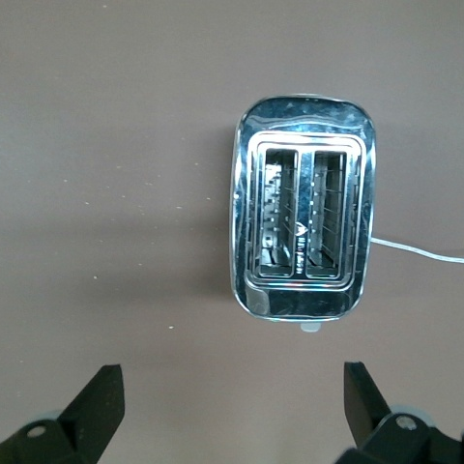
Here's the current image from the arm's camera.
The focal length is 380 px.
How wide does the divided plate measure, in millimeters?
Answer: no divided plate in view
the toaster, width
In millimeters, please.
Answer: 154
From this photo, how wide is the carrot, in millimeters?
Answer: carrot not visible
